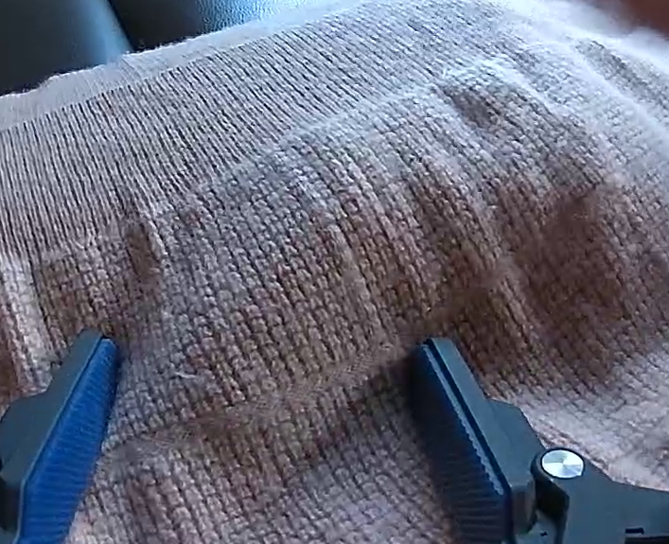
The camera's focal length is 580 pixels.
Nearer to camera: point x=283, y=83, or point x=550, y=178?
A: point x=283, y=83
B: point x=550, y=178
B: point x=550, y=178
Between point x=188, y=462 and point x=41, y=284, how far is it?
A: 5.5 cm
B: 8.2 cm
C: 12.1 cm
A: 5.5 cm
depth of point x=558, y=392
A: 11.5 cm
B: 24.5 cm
A: 11.5 cm
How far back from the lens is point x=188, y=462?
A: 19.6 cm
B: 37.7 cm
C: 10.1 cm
C: 10.1 cm
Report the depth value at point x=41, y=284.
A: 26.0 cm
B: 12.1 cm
B: 12.1 cm
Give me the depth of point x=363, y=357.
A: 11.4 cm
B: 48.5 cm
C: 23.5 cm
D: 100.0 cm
A: 11.4 cm
